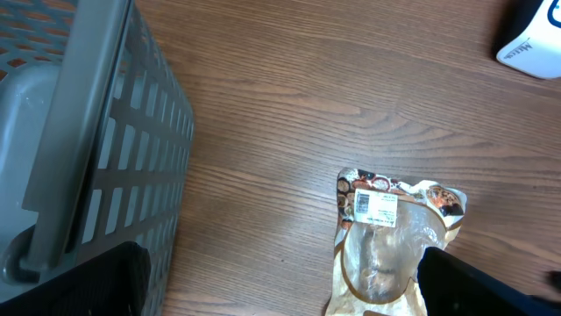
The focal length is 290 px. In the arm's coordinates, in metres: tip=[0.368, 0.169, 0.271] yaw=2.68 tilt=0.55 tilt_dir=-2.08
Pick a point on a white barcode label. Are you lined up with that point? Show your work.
White barcode label: pixel (375, 205)
Going straight down, the gripper lands at: (273, 206)
Offset right in the picture ≈ 0.119 m
Offset up in the picture ≈ 0.005 m
Picture right, in the arm's axes = (cos(yaw), sin(yaw)) = (cos(2.68), sin(2.68)) = (-0.895, 0.445)
Picture up, in the arm's axes = (-sin(yaw), cos(yaw)) = (-0.445, -0.895)
Move = offset right × picture right + offset up × picture up = 0.119 × (-0.895, 0.445) + 0.005 × (-0.445, -0.895) = (-0.109, 0.048) m
Goal = tip + move = (0.368, 0.169) + (-0.109, 0.048) = (0.259, 0.217) m
Length of the move = √((-0.109)² + 0.048²) = 0.119 m
Lined up (within 0.02 m)? 0.119 ≥ 0.02, so no
